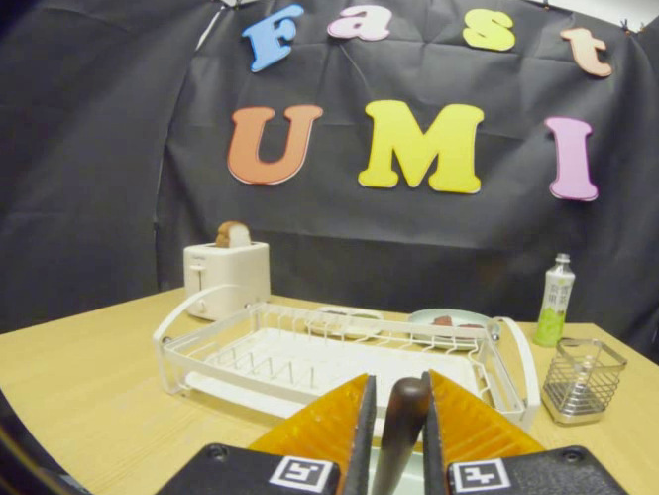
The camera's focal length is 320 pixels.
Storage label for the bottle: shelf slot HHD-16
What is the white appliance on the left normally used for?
Toasting bread
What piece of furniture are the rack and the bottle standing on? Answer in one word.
Table
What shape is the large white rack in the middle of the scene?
Rectangular
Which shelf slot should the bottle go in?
Slot HHD-16
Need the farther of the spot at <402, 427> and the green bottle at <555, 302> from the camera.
green bottle
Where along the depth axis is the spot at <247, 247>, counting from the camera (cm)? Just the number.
68.6
